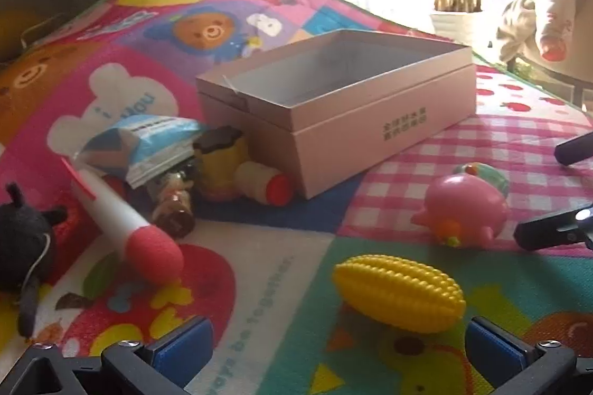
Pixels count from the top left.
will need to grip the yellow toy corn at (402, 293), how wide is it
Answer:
0.030 m
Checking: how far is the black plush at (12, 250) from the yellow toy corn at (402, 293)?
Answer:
0.268 m
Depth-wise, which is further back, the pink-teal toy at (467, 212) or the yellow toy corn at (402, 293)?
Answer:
the pink-teal toy
